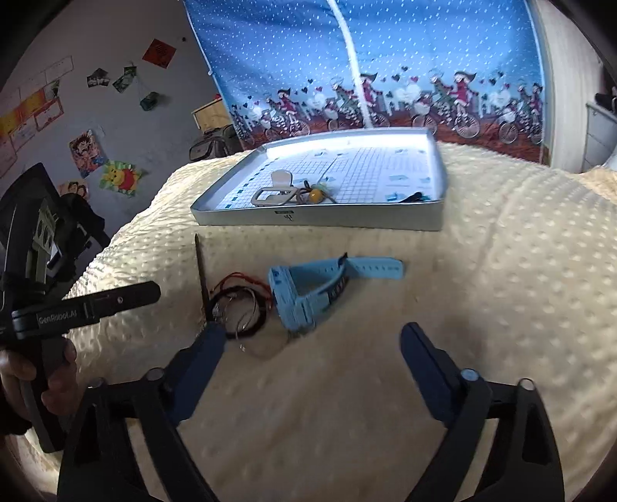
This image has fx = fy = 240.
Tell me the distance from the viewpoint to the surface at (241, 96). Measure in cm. roughly 96.5 cm
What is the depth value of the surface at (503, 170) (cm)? roughly 23.3 cm
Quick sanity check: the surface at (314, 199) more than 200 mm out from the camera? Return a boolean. true
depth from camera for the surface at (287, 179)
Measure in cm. roughly 28.2 cm
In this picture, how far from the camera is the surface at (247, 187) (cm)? roughly 39.3 cm
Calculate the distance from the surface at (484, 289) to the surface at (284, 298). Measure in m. roughly 0.159 m
